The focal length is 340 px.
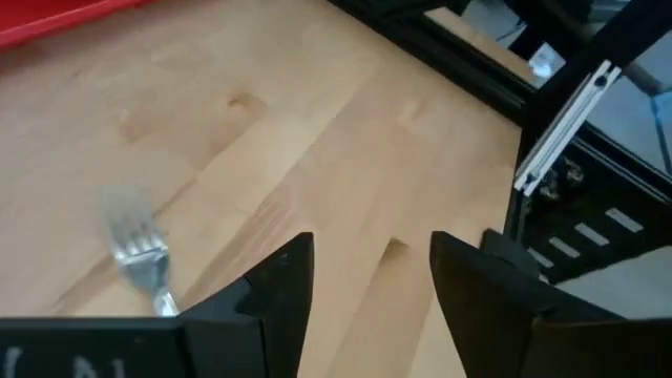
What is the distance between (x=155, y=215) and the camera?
209mm

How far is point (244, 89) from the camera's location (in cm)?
29.3

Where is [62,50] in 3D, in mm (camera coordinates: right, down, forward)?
(-206, -106, 251)

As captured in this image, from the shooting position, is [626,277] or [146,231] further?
[626,277]

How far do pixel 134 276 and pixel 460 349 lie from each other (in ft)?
0.573

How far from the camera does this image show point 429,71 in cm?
41.5

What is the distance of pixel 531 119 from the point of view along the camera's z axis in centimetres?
40.3

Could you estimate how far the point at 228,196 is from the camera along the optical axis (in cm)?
23.2

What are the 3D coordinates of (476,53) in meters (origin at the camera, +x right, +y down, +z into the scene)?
(0.181, -0.185, 0.447)

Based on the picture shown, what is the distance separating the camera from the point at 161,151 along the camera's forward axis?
0.234m

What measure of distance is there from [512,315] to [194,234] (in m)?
0.192

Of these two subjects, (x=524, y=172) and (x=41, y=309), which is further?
(x=524, y=172)

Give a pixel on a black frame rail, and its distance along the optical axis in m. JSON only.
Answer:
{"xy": [461, 63], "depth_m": 0.423}

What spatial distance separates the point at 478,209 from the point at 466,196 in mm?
15

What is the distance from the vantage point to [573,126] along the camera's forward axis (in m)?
0.347

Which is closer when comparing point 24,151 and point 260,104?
point 24,151

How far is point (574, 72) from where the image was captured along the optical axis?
35.8cm

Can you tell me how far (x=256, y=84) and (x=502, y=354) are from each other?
287 millimetres
